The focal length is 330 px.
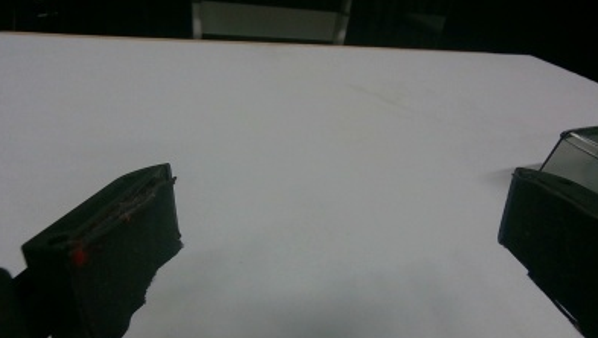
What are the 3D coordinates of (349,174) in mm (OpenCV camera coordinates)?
(33, 3, 215)

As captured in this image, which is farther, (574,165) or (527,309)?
(574,165)

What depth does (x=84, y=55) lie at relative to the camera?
0.306 meters

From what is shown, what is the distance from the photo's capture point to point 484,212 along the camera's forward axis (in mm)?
204

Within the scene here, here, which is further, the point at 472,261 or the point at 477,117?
the point at 477,117

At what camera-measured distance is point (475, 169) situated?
24.3cm

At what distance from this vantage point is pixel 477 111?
13.21 inches

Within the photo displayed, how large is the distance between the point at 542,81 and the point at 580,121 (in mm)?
137

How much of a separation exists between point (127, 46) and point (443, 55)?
43.5 centimetres

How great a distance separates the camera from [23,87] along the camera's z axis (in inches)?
9.65

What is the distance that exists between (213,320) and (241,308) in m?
0.011

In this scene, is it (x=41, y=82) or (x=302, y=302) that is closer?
(x=302, y=302)

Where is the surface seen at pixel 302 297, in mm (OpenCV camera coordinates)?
(1, 54, 140)

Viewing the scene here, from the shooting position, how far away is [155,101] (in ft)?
0.842

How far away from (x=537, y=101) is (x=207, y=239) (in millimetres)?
426

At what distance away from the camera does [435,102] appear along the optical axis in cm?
33.9

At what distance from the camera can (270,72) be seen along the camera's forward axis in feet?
1.109
